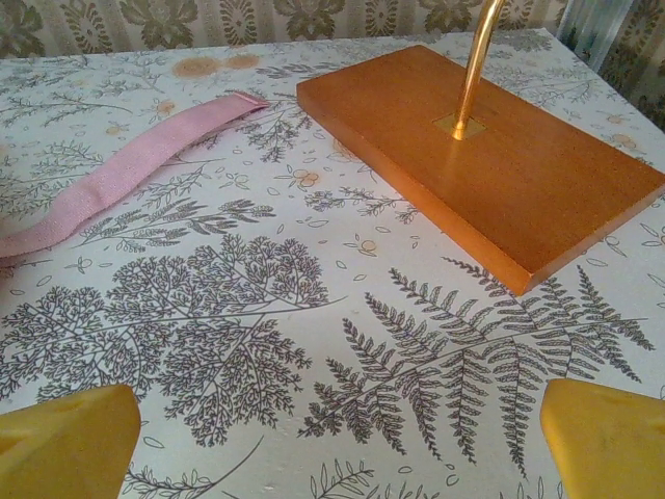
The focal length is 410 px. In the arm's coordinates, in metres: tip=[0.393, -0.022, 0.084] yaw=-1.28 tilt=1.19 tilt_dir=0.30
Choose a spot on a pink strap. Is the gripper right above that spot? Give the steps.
Pink strap: pixel (135, 166)
Where the gripper would land: (342, 480)
Offset right in the image ≈ -0.126 m
Offset up in the image ≈ 0.172 m
Image right, in the arm's axes = (cos(yaw), sin(yaw)) = (cos(-1.28), sin(-1.28)) = (0.287, -0.958)
Image up, in the arm's axes = (-sin(yaw), cos(yaw)) = (0.958, 0.287)
Move = offset right × image right + offset up × image up = -0.126 × (0.287, -0.958) + 0.172 × (0.958, 0.287) = (0.129, 0.170) m
New position = tip + move = (0.393, -0.022) + (0.129, 0.170) = (0.522, 0.148) m
Distance to move = √(0.129² + 0.170²) = 0.213 m
Lined up (within 0.02 m)? 0.213 ≥ 0.02, so no
